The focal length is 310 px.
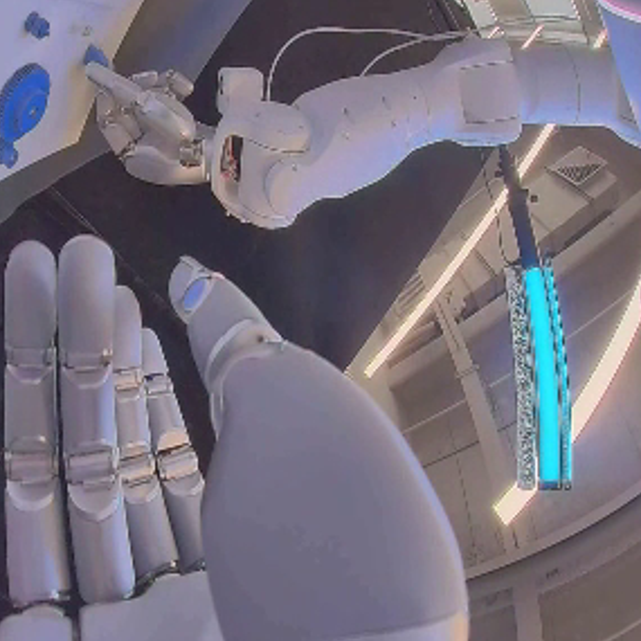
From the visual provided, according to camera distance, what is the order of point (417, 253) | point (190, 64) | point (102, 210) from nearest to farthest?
point (190, 64) < point (102, 210) < point (417, 253)

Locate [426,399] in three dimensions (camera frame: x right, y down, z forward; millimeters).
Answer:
(1033, 566, 2861)

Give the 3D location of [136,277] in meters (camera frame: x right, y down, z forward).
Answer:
(-0.571, -0.129, 0.843)

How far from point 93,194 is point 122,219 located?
0.117 meters

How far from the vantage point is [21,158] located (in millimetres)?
203

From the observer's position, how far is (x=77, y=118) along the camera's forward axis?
0.882 ft

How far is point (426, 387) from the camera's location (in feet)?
9.517

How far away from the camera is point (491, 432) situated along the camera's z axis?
2.005m

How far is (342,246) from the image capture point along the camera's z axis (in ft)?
3.819

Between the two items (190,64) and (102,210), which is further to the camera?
(102,210)

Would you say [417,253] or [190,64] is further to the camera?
[417,253]

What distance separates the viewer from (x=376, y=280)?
1.258m

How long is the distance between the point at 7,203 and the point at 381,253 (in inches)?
46.45

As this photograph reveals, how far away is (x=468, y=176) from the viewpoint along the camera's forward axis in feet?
4.325

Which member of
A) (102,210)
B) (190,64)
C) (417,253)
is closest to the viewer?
(190,64)

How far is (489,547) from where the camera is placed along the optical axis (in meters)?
1.858

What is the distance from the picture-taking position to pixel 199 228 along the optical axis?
0.932 m

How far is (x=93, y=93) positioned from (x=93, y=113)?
0.135ft

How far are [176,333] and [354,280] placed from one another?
2.261 ft

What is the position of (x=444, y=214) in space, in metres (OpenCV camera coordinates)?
(0.551, -0.377, 1.310)

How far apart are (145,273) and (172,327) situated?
17.1cm

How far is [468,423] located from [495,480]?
0.618 metres
